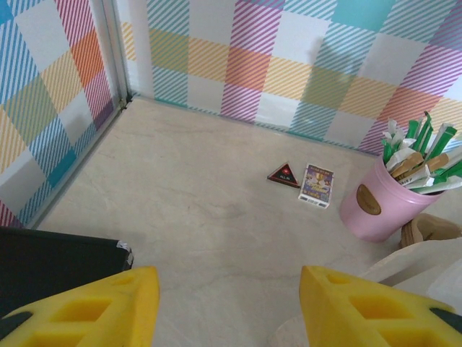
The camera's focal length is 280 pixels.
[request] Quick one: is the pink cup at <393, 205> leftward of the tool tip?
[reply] no
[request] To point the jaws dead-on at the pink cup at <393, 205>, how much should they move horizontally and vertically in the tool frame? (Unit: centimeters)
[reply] It's 26.1 centimeters right and 16.4 centimeters down.
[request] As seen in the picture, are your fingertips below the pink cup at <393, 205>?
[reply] Yes.
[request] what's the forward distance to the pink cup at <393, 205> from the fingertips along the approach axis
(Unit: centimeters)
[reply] I'd say 30.5 centimeters.
